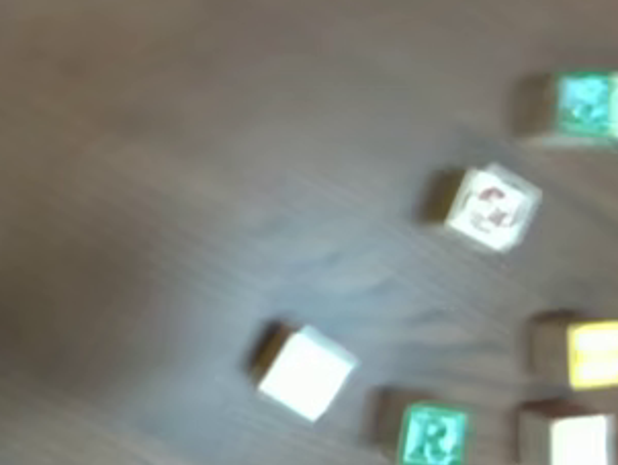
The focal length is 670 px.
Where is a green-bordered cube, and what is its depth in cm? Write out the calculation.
Position in the image: (592, 109)
Endpoints: (603, 72), (603, 142)
Apparent size = 142 − 72 = 70 px
Actual size ≈ 3.2 cm
Distance from the camera = focal length × actual size / apparent size = 670 × 3.2 / 70 = 30.6 cm
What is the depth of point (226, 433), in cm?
31.3
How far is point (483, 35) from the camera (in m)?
0.331
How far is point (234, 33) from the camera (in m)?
0.306
